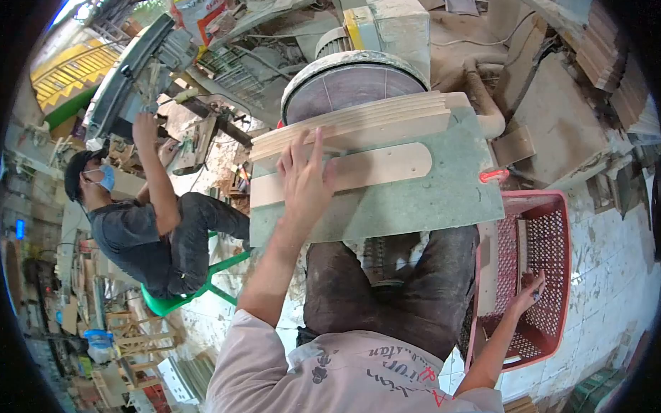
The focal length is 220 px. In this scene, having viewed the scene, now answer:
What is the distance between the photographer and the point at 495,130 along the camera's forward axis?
0.461 metres

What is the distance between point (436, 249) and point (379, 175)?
0.788ft

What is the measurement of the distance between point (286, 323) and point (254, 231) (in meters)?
0.794

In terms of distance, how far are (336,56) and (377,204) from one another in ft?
0.853

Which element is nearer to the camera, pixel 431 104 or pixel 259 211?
pixel 431 104

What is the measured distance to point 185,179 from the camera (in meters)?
1.514

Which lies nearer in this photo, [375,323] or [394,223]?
[394,223]

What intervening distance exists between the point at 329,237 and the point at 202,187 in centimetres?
146.4

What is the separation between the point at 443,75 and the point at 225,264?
5.209 feet

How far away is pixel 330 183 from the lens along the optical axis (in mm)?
352

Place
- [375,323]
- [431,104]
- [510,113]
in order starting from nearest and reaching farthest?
1. [431,104]
2. [375,323]
3. [510,113]

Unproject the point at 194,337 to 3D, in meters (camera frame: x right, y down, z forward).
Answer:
(-1.042, 0.982, 1.204)

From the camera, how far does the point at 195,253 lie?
0.709m

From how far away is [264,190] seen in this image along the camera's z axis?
1.499 feet

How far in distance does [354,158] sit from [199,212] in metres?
0.573

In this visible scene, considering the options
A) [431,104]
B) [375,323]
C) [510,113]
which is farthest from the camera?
[510,113]

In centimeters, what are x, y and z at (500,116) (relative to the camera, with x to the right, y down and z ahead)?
(57.4, -30.9, 53.1)

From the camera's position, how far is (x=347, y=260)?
597mm

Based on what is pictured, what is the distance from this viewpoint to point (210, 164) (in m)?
1.457

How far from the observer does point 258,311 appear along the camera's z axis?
1.041 feet

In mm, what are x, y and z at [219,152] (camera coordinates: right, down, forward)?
(-824, -403, 1450)

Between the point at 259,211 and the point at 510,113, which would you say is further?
the point at 510,113

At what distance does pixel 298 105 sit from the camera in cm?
37.2
